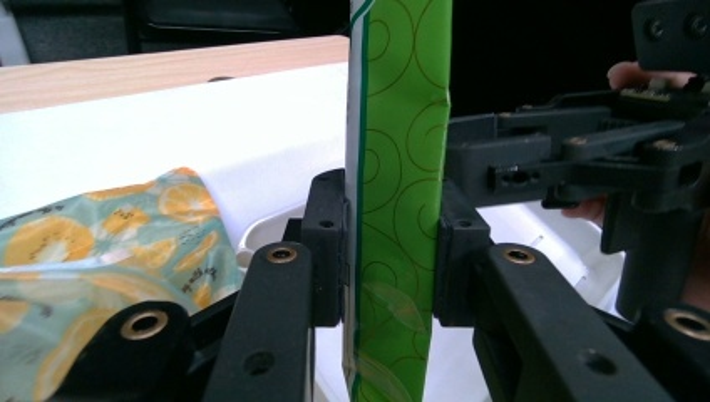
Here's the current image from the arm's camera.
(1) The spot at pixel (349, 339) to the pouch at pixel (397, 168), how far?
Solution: 4.7 centimetres
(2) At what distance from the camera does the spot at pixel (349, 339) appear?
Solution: 9.6 centimetres
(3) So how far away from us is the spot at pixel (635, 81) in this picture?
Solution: 18.0 centimetres
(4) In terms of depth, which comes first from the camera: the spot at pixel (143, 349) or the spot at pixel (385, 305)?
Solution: the spot at pixel (143, 349)
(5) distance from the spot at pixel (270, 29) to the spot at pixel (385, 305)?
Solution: 100.3 centimetres
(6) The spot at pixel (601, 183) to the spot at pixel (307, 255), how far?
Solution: 9.8 centimetres
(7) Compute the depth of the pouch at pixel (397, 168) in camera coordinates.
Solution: 8.5 centimetres
